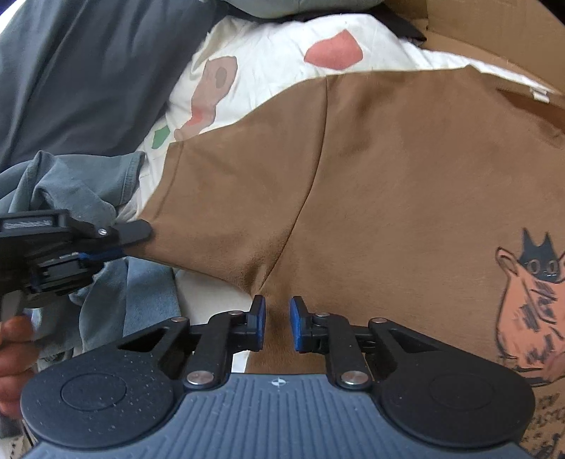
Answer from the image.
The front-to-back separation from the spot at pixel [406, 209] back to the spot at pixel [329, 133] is 39mm.
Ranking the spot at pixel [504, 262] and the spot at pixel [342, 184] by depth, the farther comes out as the spot at pixel [342, 184].
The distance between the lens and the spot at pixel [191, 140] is 297mm.
